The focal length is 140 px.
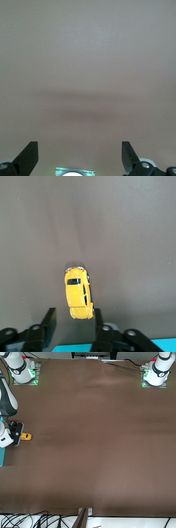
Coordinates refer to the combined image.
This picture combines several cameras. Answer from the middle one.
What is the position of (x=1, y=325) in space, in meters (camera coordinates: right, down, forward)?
(-0.216, 0.154, 0.350)

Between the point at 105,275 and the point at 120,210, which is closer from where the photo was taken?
the point at 120,210

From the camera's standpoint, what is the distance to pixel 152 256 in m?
0.255

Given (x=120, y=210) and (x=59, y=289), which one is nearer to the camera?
(x=120, y=210)

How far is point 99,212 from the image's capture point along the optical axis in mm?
259

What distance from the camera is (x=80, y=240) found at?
0.274m

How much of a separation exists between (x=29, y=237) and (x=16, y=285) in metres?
0.116

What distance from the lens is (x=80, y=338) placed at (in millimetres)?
314

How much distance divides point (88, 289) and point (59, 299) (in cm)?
7.7

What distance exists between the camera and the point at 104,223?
0.260 m

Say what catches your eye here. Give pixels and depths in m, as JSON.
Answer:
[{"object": "car", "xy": [78, 293], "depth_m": 0.257}]

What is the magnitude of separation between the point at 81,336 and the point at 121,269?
17.4 cm

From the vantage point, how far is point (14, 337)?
0.344ft

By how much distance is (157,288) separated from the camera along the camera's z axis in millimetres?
264

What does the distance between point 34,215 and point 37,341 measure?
0.250 meters

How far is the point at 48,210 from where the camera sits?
0.901ft

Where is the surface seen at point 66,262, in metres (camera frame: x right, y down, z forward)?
(-0.042, -0.003, 0.287)

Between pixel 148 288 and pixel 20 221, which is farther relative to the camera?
pixel 20 221
